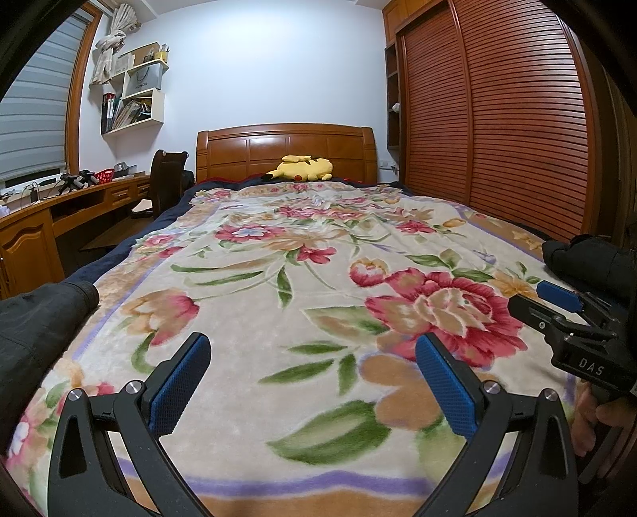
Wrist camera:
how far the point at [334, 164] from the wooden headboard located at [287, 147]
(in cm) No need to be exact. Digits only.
38

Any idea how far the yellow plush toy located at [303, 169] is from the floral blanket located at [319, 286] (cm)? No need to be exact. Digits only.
137

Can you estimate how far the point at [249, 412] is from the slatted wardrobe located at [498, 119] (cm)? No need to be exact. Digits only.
127

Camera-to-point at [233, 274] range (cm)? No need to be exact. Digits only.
44

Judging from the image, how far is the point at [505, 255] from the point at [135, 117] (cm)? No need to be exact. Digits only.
235

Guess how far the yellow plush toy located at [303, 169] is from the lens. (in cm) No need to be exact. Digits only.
158

